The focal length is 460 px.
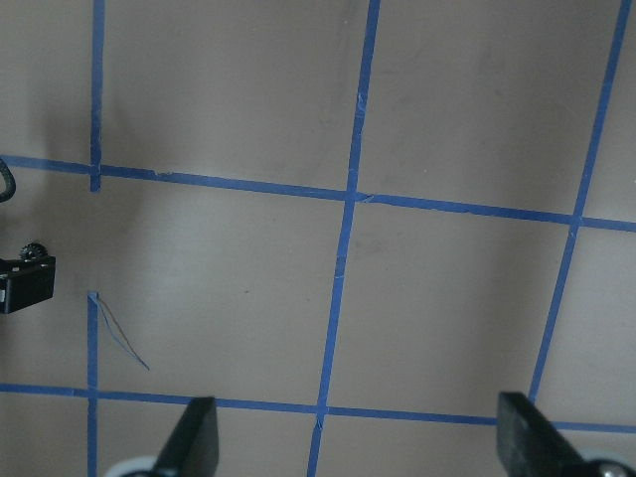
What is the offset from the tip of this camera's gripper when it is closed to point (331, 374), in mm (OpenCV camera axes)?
(1, 90, 344)

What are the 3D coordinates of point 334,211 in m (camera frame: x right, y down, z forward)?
(0.014, -0.027, 0.463)

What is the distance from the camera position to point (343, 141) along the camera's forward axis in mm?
447

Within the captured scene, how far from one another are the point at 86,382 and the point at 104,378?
20 millimetres

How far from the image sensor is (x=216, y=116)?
0.435 meters

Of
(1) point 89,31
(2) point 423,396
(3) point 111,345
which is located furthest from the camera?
(2) point 423,396

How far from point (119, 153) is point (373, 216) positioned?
0.825ft

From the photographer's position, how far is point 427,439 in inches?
20.93

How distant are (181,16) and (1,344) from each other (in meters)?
0.374

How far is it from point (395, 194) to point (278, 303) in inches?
6.45

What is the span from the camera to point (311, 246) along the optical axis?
47.0 cm

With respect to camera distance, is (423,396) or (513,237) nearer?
(513,237)

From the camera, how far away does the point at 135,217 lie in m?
0.452

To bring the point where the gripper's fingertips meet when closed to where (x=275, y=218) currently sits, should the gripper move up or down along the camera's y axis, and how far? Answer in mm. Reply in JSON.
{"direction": "up", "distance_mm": 78}

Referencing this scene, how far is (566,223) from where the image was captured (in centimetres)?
48.1

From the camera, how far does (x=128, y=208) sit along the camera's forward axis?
1.474ft

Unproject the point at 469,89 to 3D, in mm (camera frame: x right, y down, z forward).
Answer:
(143, -143, 444)

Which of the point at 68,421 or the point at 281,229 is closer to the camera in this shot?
the point at 281,229

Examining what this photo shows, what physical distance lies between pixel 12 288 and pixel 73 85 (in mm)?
189

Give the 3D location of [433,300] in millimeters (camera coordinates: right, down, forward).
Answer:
(121, 66, 492)

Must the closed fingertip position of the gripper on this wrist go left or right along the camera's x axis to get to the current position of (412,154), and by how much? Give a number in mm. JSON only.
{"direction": "right", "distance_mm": 79}

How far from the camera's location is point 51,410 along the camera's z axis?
1.620ft

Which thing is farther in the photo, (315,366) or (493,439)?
(493,439)

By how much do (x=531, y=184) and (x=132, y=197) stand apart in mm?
396

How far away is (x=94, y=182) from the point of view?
0.441 meters

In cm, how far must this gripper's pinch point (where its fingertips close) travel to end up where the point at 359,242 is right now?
31.8

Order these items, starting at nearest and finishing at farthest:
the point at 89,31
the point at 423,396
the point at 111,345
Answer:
1. the point at 89,31
2. the point at 111,345
3. the point at 423,396
